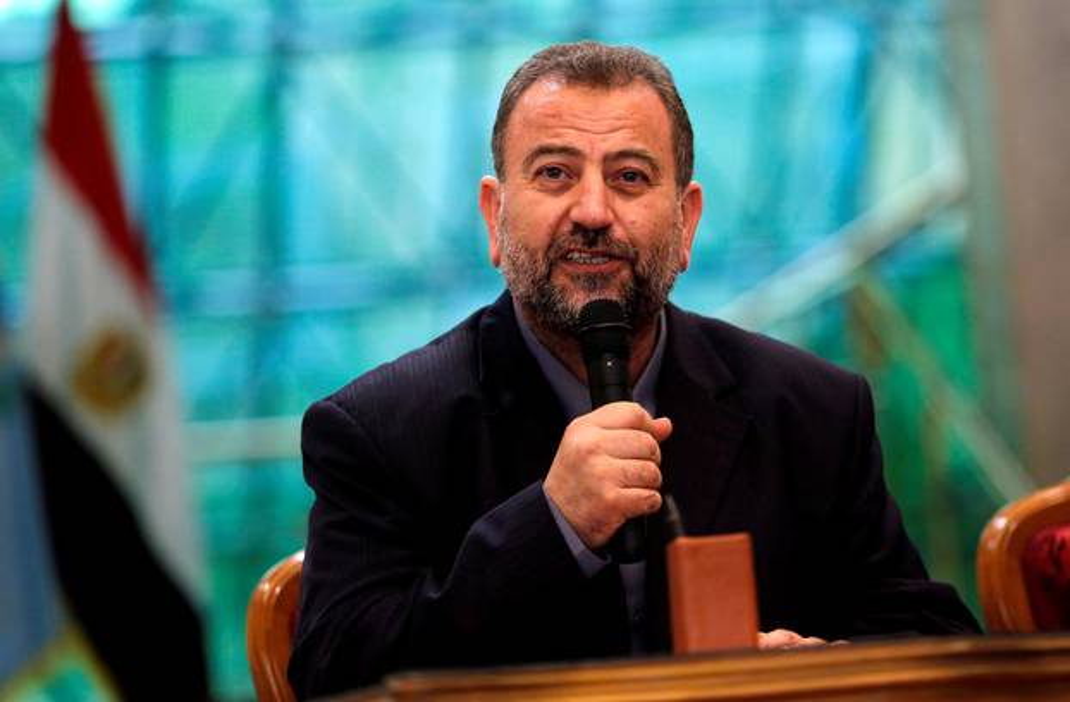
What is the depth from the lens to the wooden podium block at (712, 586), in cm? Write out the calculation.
Edges: (714, 535), (714, 651)
Physical size across the line of sight ≈ 8.0 cm
Size in pixels = 651 - 535 = 116 px
Focal length ≈ 5960 px
Distance = focal length * physical size / size in pixels = 5960 * 8.0 / 116 = 411.0 cm
